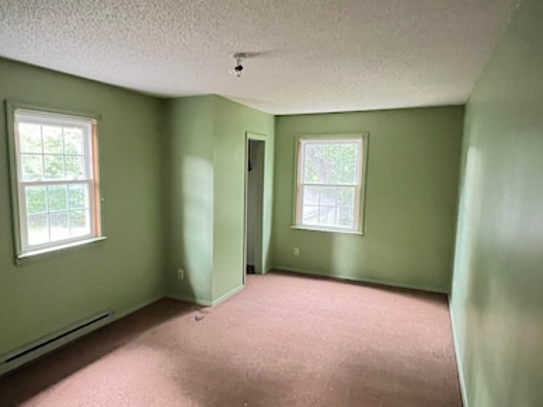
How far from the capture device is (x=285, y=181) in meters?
5.79

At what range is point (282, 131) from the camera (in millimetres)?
5726

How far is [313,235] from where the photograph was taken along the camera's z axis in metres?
5.71

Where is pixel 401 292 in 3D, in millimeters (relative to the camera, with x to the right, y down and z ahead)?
(1611, 1141, 5089)

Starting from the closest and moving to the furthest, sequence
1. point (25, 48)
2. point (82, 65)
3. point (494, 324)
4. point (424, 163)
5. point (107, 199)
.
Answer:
point (494, 324)
point (25, 48)
point (82, 65)
point (107, 199)
point (424, 163)

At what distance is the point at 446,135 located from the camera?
4989 mm

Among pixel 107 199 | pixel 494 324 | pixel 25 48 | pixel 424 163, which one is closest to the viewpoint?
pixel 494 324

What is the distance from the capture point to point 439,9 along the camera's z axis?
78.6 inches

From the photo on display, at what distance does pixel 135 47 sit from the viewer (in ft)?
7.79

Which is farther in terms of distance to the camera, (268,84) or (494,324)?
(268,84)

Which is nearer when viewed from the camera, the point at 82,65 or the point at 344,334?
the point at 82,65

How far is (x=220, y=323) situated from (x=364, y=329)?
142 centimetres

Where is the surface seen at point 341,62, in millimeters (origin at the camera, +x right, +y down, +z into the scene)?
(473, -996, 2859)

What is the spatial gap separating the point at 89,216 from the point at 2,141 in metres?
1.06

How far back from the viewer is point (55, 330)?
3.01m

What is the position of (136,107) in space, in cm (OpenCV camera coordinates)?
(-141, -99, 386)

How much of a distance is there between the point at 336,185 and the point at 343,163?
32 cm

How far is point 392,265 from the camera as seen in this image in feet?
17.5

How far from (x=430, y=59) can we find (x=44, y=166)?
9.93 ft

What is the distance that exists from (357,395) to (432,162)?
325cm

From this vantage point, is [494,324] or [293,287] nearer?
[494,324]

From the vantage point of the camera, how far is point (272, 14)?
197 cm

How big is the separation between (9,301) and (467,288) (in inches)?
138
